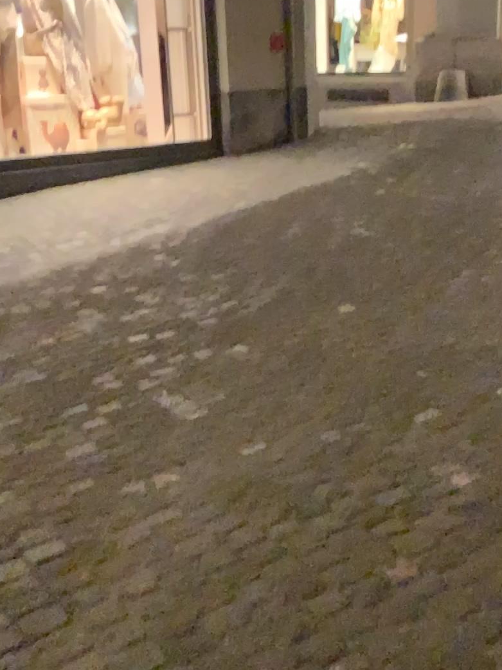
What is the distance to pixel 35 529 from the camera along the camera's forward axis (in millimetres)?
2832

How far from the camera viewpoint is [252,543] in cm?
256

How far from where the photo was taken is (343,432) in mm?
3125

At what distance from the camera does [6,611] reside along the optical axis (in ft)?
7.95

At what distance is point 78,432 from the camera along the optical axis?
3474 millimetres

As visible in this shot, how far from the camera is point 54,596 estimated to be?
2451 mm

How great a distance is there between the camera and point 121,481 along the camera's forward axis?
120 inches

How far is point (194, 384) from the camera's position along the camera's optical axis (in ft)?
12.3

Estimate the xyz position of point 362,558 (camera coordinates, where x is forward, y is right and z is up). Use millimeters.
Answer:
(2401, 267, -534)

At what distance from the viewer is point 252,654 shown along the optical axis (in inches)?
82.5
